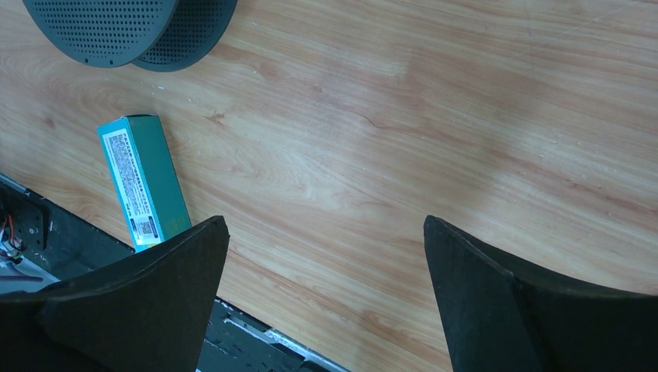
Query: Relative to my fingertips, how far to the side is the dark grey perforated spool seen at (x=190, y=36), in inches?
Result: Around 4.9 in left.
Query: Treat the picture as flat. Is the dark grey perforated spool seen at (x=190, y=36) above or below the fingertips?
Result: The dark grey perforated spool seen at (x=190, y=36) appears above the fingertips in the picture.
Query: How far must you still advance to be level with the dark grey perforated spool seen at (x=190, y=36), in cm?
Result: Still 22.6 cm.
